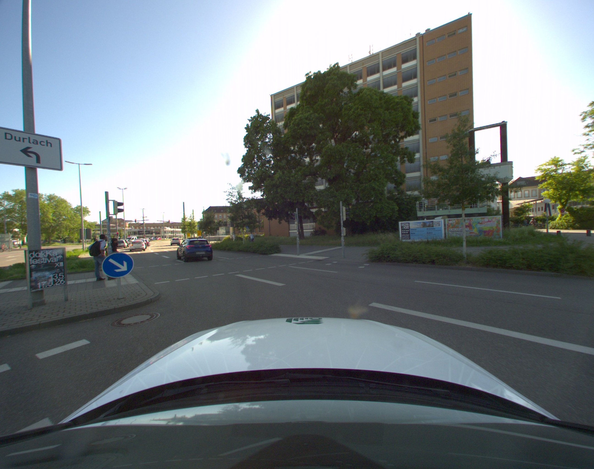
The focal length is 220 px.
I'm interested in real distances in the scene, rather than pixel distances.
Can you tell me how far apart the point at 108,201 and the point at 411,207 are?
27830mm

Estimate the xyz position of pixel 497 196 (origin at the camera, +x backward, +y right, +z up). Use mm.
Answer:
(-8702, 7680, 1436)

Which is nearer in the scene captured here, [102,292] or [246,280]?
[102,292]

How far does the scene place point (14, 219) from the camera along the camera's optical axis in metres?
73.7

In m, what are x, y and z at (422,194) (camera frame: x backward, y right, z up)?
(-9.94, 5.45, 1.72)

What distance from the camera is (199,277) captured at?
8754 mm

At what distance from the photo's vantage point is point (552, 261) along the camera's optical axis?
7.37 meters

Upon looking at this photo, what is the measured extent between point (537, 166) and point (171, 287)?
50.0m

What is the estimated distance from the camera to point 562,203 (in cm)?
3356

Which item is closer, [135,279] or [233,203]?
[135,279]

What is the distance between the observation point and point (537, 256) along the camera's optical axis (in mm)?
7652

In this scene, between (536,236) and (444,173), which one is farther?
(536,236)

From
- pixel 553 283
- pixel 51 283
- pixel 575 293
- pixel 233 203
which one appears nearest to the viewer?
pixel 575 293

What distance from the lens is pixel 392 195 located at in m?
30.9

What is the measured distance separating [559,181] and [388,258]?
3909cm

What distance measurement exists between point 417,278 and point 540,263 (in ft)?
13.9

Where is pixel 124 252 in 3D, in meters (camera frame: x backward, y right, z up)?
(-5.47, -4.35, -0.47)

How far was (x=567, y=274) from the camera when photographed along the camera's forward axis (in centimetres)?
694

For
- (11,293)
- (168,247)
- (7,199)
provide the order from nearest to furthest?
(11,293) < (168,247) < (7,199)

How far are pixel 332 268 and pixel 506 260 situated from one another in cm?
643

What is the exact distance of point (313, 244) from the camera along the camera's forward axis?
24011 millimetres

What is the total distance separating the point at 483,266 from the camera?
8544 mm

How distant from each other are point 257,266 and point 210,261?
5174 mm
